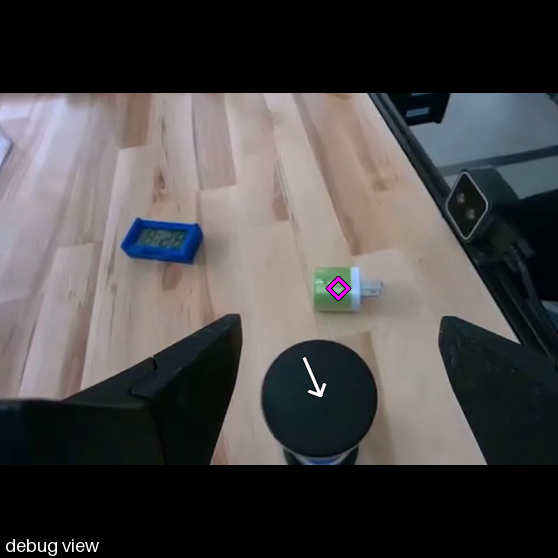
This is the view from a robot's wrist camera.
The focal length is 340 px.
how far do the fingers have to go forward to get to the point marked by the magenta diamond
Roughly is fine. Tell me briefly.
5 inches more.
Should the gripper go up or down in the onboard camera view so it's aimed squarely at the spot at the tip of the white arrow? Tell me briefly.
Looks like down.
